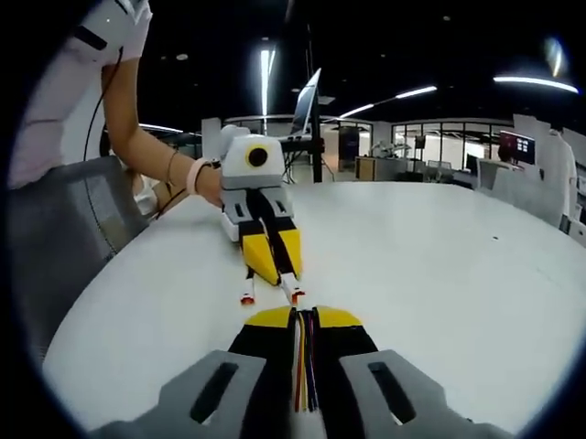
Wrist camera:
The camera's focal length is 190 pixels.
[INFO] depth to pixel (365, 124) (cm): 532.3
[INFO] lens-to-pixel (409, 313) distance (cm): 11.6
[INFO] range to pixel (216, 337) (cm): 10.3
[INFO] depth order pixel (377, 251) vs pixel (212, 222) - farther: pixel (212, 222)
[INFO] range to pixel (213, 264) (cm): 18.6
[INFO] pixel (285, 208) depth value (cm): 21.6
[INFO] est. distance pixel (409, 313) to pixel (212, 222) (cm): 30.5
